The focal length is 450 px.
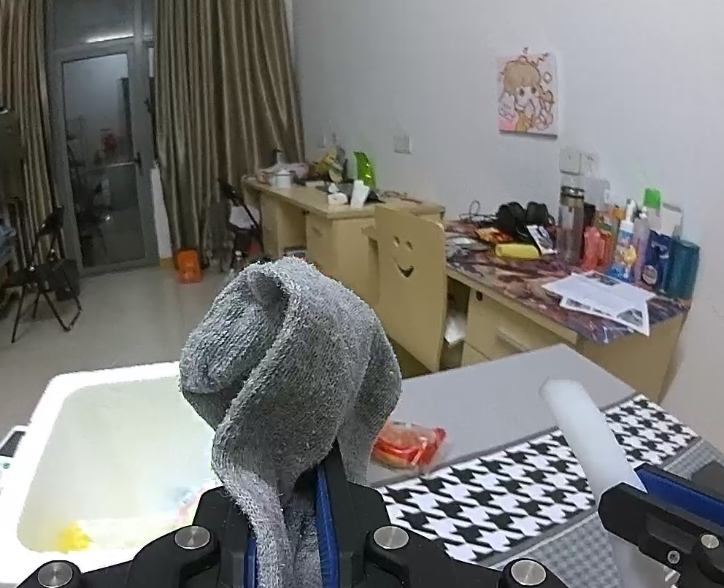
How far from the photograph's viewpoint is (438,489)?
0.397 meters

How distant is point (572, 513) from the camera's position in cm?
36.1

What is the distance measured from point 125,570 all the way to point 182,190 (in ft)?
12.116

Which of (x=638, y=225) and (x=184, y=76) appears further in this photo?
(x=184, y=76)

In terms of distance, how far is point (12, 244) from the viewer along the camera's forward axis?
2.675 m

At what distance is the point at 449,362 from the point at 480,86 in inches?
45.50

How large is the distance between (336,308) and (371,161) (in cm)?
268.0

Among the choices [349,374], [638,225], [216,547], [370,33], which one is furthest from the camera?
[370,33]

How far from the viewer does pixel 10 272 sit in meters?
2.702

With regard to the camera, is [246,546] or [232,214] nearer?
[246,546]

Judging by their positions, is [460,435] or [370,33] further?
[370,33]

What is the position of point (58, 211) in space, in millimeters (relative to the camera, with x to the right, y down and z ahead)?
(-1786, -541, 2227)

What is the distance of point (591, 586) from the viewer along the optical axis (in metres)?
0.278

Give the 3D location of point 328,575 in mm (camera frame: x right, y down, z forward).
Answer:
(-5, 53, 73)

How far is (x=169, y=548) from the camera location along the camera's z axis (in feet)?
0.224

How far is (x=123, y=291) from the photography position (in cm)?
302.5

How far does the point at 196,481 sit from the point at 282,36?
3.893 metres

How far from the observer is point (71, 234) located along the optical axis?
10.511 ft

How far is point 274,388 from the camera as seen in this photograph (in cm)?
8.4

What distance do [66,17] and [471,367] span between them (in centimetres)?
407.2

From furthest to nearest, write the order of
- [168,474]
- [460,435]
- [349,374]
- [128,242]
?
1. [128,242]
2. [460,435]
3. [168,474]
4. [349,374]

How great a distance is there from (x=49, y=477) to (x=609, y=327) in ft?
2.927

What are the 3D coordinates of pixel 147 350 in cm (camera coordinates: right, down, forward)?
(-113.4, 29.1, 218.0)
